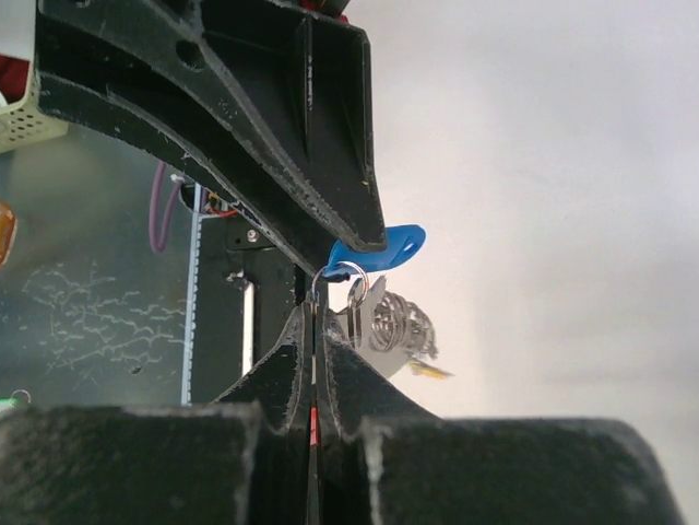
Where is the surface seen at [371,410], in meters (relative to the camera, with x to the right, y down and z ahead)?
(0.003, 0.023, 0.074)

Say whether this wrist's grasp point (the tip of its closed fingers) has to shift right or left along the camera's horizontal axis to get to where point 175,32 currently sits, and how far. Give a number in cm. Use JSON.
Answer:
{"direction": "left", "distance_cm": 3.6}

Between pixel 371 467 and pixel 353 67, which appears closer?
pixel 371 467

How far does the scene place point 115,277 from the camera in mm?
556

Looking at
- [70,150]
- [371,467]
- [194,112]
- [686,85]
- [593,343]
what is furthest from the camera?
[70,150]

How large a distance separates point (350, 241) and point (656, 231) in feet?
1.414

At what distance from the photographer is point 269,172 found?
0.146 metres

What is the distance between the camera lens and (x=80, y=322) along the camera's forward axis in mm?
545

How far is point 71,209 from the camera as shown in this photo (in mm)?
602

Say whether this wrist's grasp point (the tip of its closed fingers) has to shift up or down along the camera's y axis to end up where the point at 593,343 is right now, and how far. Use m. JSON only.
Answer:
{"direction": "down", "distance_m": 0.058}

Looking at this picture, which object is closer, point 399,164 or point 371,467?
point 371,467

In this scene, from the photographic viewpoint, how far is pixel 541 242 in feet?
1.585

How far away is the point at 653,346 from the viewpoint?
1.431 feet

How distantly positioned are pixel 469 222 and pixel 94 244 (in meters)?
0.455

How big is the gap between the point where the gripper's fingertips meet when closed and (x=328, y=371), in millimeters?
58

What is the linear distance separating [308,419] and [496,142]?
511mm

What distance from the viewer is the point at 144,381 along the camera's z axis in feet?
1.662

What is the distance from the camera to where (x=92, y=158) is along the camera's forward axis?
62.4 centimetres

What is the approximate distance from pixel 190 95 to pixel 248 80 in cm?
2.0

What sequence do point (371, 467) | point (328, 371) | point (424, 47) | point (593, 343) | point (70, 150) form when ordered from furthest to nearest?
point (70, 150)
point (424, 47)
point (593, 343)
point (328, 371)
point (371, 467)

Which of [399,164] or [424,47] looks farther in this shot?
[424,47]

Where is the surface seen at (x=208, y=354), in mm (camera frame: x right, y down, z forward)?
(-154, 100, 503)

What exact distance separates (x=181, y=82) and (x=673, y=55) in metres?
0.575

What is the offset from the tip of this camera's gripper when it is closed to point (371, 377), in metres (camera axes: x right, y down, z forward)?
(0.015, 0.005, -0.059)

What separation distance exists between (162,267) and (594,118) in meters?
0.510

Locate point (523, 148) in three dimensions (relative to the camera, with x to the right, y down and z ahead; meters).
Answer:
(0.186, -0.123, 0.518)

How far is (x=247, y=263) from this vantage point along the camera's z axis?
0.529m
